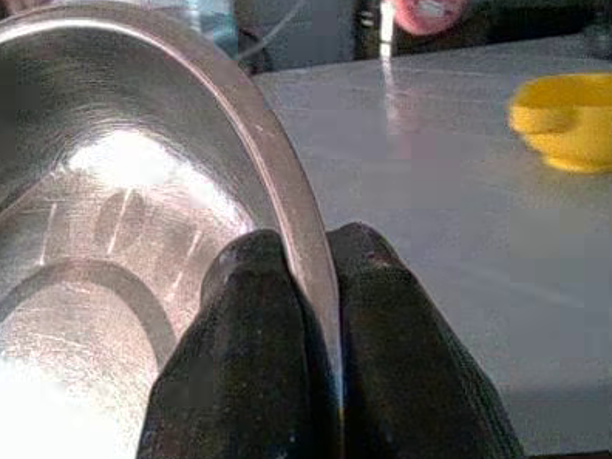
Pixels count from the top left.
Which is the closer of the two, the spot at (84, 81) or the spot at (379, 289)? Reply in plain English.
Answer: Between the spot at (84, 81) and the spot at (379, 289), the one closer to the camera is the spot at (379, 289).
Which is the closer of the two, the spot at (102, 44) or the spot at (200, 357)? Reply in plain English.
Answer: Between the spot at (102, 44) and the spot at (200, 357), the one closer to the camera is the spot at (200, 357).
Which is the closer of the two, the spot at (141, 136) or the spot at (397, 388)? Reply in plain English.
Answer: Between the spot at (141, 136) and the spot at (397, 388), the one closer to the camera is the spot at (397, 388).
In this picture, how far from the camera is the spot at (186, 257)? Reply in plain English.
Answer: Relative to the camera, the spot at (186, 257) sits at a depth of 5.2 inches.
For the log: distance between the spot at (200, 357) and the spot at (141, 136)? Reply in plain English.
Answer: The direct distance between the spot at (200, 357) and the spot at (141, 136) works out to 3.4 inches.
Any idea how far the spot at (379, 289) is from the spot at (397, 388)? Reply in plain English.
Answer: A straight line from the spot at (379, 289) to the spot at (397, 388) would be 0.6 inches long.
